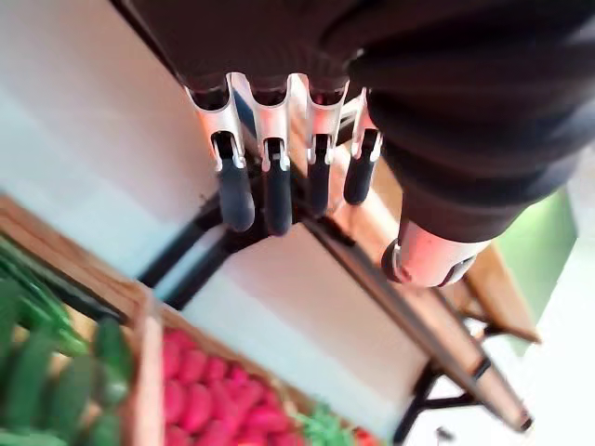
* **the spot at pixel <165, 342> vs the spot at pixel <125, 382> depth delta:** 13.2 cm
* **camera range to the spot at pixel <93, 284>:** 44.3 cm
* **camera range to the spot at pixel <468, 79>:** 4.7 cm
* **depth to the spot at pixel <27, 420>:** 23.0 cm
